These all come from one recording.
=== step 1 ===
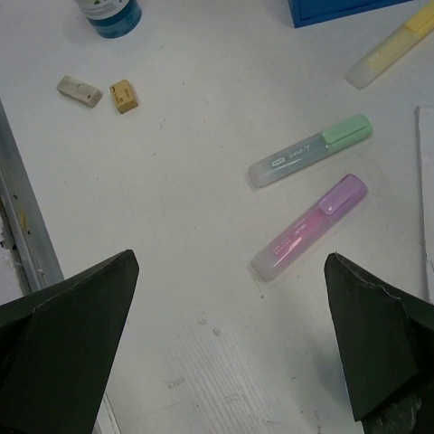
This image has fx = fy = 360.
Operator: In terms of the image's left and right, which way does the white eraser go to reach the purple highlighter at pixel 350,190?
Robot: Right.
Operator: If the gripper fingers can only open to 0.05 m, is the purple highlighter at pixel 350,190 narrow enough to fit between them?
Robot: Yes.
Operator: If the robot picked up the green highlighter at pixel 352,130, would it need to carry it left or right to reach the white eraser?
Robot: Left.
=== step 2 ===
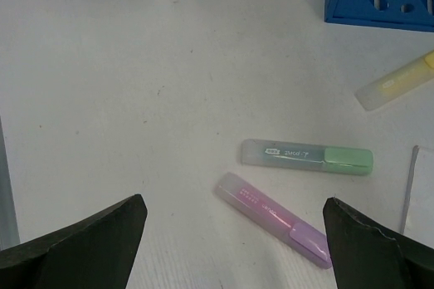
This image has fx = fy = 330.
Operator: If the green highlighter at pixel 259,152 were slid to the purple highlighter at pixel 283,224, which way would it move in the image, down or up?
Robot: Down.
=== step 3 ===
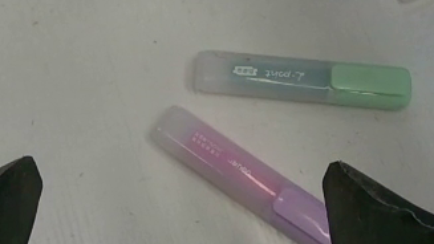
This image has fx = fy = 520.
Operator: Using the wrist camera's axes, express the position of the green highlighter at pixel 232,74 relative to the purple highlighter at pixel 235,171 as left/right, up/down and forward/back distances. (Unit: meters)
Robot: 0.000 m left, 0.051 m up, 0.015 m forward.
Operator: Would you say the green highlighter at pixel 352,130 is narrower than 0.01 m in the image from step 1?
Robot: No.
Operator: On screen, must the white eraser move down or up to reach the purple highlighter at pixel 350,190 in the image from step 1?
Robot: Down.
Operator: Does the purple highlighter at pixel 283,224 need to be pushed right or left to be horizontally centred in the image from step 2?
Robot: Left.
